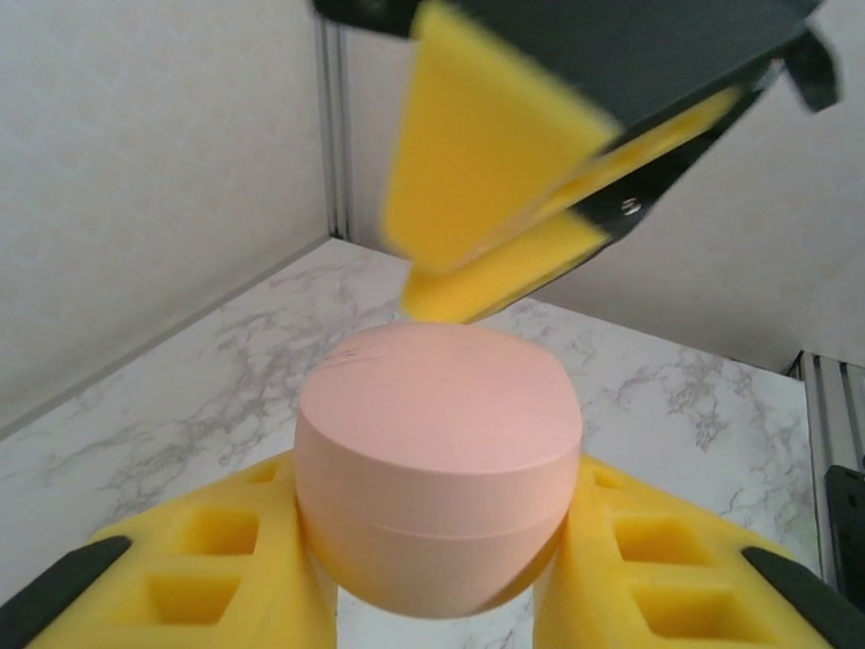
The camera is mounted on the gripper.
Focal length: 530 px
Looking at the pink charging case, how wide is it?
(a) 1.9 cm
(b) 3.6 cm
b
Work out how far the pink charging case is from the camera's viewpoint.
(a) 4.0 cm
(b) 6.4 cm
b
